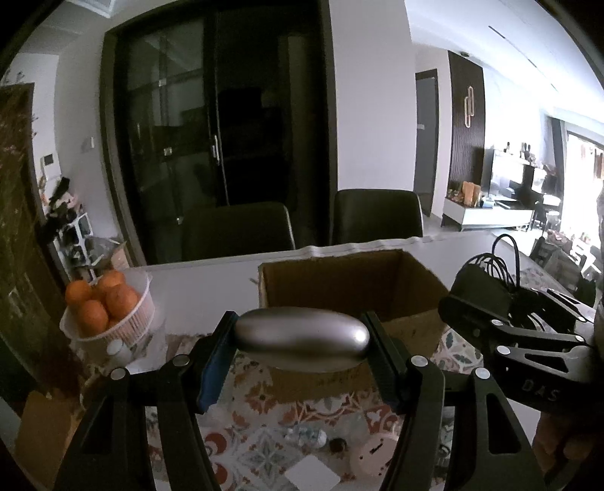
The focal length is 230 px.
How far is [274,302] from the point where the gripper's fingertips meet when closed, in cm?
23.5

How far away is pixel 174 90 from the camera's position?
1.041m

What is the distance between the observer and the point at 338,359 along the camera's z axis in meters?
0.084

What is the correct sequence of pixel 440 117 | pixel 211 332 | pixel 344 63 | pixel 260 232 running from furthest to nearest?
pixel 440 117
pixel 344 63
pixel 260 232
pixel 211 332

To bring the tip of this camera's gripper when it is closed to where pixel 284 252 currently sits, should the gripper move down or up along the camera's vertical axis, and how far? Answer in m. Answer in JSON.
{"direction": "up", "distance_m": 0.047}

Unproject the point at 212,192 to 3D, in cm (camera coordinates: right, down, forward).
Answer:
(-58.0, -43.2, 144.0)

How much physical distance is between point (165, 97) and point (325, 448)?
1771 mm

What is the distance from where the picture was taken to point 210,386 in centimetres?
6.6

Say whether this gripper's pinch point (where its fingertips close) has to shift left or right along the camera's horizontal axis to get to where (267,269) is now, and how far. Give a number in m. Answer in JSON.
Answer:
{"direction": "left", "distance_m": 0.046}

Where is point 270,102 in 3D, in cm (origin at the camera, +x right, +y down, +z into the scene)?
(-18.9, -101.5, 127.3)

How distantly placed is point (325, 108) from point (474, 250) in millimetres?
1136

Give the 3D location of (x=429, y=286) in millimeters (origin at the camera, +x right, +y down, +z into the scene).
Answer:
(184, 41, 289)

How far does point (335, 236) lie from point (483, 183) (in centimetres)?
292.8

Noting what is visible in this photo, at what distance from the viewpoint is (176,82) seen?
101.4 centimetres

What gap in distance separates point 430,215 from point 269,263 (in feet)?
10.390

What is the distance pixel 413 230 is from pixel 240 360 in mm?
799

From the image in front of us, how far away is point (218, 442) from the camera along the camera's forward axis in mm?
224

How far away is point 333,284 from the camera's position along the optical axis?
0.356 m

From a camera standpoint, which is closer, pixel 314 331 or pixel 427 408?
pixel 427 408

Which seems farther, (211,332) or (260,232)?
(260,232)

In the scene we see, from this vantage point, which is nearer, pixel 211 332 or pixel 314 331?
pixel 314 331

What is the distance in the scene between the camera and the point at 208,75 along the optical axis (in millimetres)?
1039

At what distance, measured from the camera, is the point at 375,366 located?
83mm

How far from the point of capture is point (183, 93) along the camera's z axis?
3.511ft

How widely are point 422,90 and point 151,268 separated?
363.2 cm

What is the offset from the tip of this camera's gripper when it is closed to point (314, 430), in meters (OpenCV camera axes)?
(0.019, 0.180, 0.100)

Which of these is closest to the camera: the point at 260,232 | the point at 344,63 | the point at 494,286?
the point at 494,286
